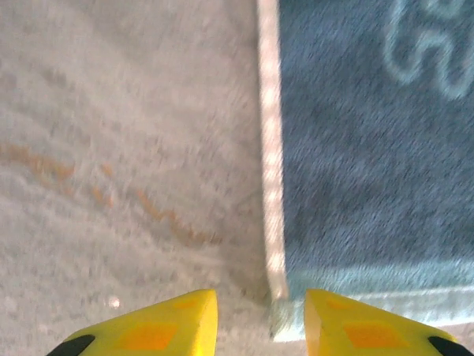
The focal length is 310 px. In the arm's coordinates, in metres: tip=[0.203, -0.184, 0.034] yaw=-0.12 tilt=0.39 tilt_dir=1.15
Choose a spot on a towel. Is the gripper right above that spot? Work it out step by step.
Towel: pixel (378, 158)
Spot straight below the gripper: (254, 283)
Gap right in the image ≈ 0.046 m
Gap up in the image ≈ 0.045 m
Image right, in the arm's axes = (cos(yaw), sin(yaw)) = (cos(-0.12), sin(-0.12)) = (0.993, -0.120)
Image up, in the arm's axes = (-sin(yaw), cos(yaw)) = (0.120, 0.993)
Move = gap right · image right + gap up · image up = 0.046 · (0.993, -0.120) + 0.045 · (0.120, 0.993) = (0.051, 0.039) m
Goal = tip + move = (0.203, -0.184) + (0.051, 0.039) = (0.254, -0.145) m
Distance to move = √(0.051² + 0.039²) = 0.064 m
Lined up (within 0.02 m)? 0.064 ≥ 0.02, so no
